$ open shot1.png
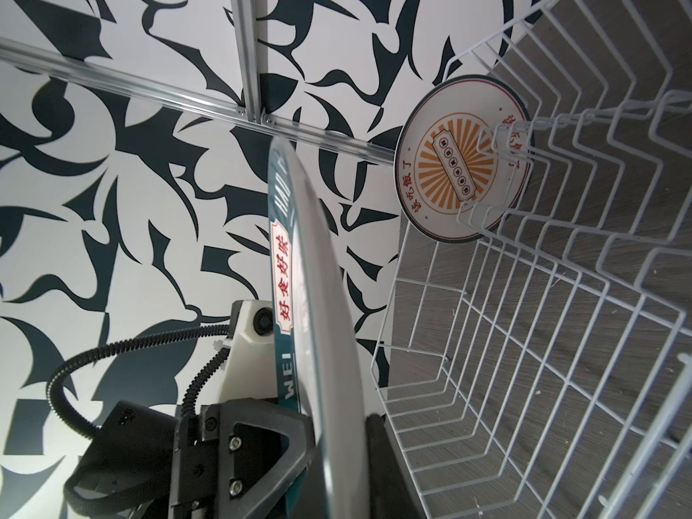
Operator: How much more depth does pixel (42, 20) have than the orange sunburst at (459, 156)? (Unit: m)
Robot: Close to 0.224 m.
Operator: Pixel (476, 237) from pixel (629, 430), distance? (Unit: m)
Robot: They're about 0.215 m apart.
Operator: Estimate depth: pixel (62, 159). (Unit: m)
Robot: Looks like 0.643 m.
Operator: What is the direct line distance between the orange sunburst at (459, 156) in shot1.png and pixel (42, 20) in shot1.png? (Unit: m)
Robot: About 0.781 m, straight-line.
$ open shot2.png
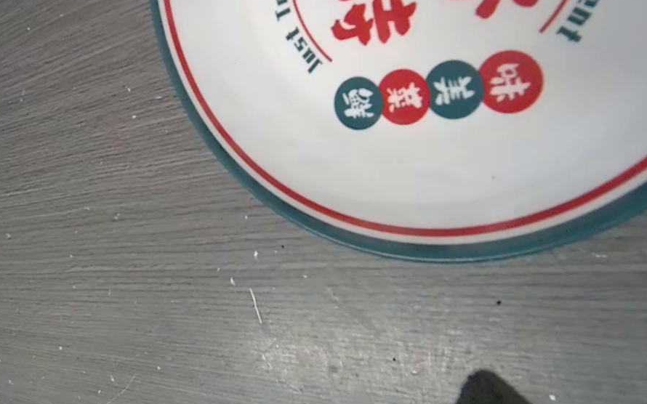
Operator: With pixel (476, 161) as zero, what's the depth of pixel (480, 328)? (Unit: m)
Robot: Pixel (480, 328) is farther by 0.042 m.
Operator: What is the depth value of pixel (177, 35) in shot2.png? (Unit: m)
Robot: Around 0.187 m.
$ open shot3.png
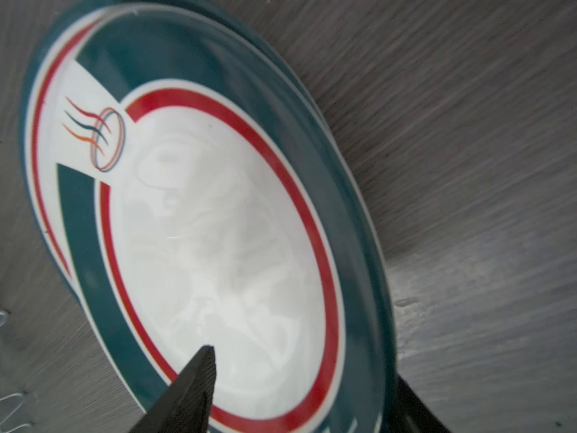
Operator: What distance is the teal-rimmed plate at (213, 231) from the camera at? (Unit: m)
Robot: Around 0.123 m.
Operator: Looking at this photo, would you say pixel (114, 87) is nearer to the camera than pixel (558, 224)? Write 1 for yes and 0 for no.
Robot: 0
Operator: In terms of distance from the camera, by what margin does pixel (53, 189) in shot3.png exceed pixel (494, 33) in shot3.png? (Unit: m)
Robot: Just about 0.067 m.
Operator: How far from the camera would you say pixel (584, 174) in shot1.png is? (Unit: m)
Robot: The camera is 0.288 m from pixel (584, 174) in shot1.png.
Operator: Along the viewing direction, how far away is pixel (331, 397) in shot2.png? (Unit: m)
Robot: About 0.249 m from the camera.
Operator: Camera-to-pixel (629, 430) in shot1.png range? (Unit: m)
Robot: Depth: 0.222 m.
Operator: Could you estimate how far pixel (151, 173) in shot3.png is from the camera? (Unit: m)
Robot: It's 0.125 m away.
